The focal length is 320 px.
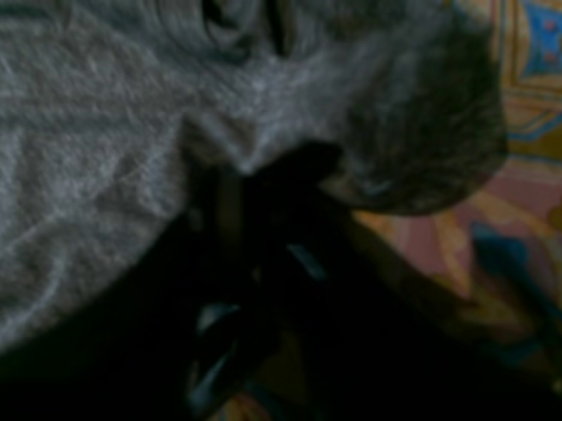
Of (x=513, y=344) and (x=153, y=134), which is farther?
(x=153, y=134)

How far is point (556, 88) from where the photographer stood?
10.5 centimetres

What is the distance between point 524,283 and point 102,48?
17.8 cm

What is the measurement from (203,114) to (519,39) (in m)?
0.107

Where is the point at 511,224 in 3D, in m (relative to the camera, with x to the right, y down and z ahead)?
(0.066, 0.004, 0.100)

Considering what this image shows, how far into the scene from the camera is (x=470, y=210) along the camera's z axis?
103 mm

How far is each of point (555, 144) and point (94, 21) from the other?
0.607ft

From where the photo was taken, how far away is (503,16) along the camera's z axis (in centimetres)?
11.3

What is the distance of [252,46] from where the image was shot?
4.64 inches

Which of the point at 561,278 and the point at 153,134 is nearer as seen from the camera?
the point at 561,278

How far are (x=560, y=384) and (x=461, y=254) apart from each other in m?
0.040

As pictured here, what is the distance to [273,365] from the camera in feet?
0.323

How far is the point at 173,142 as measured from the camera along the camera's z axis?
0.118m

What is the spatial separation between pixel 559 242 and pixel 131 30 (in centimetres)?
17.3

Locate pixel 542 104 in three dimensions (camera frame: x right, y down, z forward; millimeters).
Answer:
(79, -32, 105)

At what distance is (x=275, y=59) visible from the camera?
117 mm

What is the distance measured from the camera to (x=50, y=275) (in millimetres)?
118

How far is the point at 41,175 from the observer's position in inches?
5.00

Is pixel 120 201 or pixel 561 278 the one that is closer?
pixel 561 278

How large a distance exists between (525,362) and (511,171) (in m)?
0.054

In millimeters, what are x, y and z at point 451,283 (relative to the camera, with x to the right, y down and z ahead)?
(50, 22, 100)
